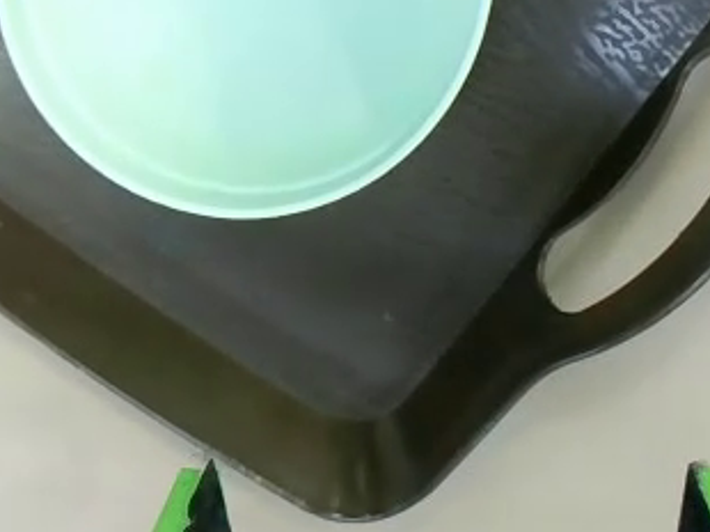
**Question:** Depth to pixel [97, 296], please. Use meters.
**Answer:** 0.265 meters

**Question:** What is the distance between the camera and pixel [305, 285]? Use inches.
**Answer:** 10.0 inches

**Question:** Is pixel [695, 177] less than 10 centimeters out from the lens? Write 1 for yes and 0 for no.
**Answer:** 0

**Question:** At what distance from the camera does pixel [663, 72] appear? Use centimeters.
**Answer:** 20.6 centimeters

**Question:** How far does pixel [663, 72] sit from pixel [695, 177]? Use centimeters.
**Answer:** 3.0 centimeters

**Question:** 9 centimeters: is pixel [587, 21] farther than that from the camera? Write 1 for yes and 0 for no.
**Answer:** 1

